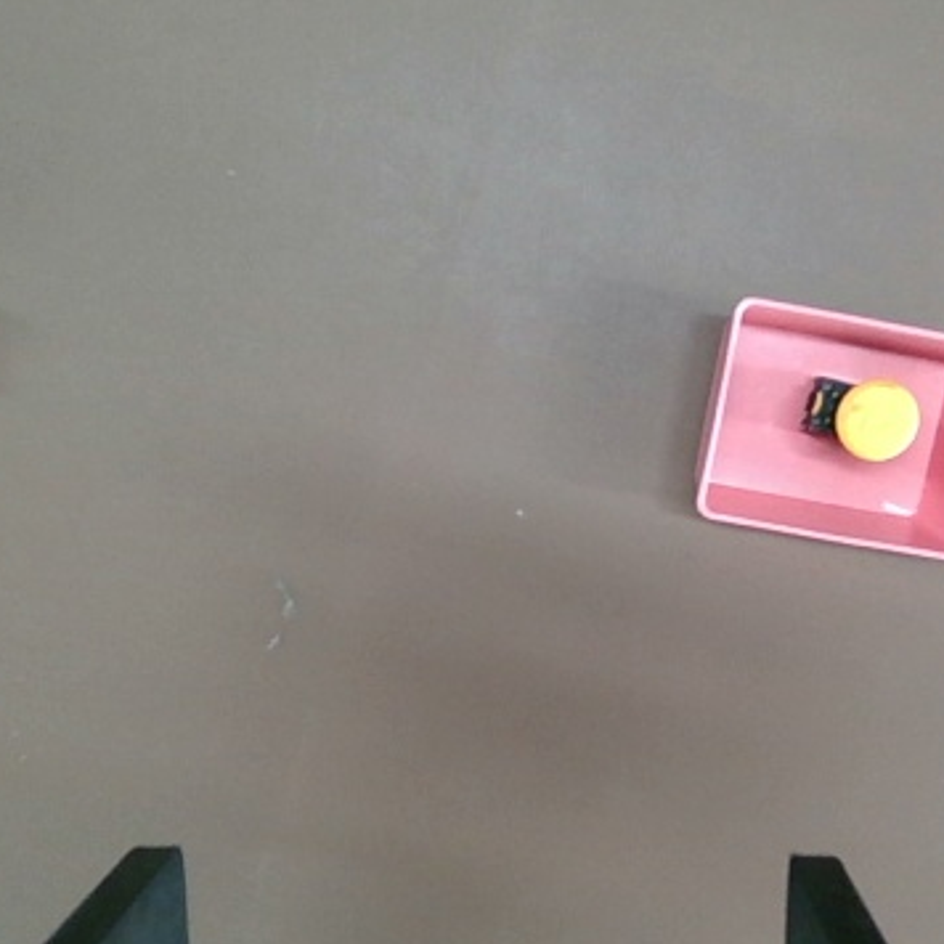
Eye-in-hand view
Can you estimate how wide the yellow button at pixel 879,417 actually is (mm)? 39 millimeters
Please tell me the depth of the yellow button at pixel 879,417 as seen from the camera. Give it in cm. 48.7 centimeters
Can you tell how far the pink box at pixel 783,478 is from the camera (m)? 0.573 meters
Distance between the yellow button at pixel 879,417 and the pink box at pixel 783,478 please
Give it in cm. 9.4 centimeters
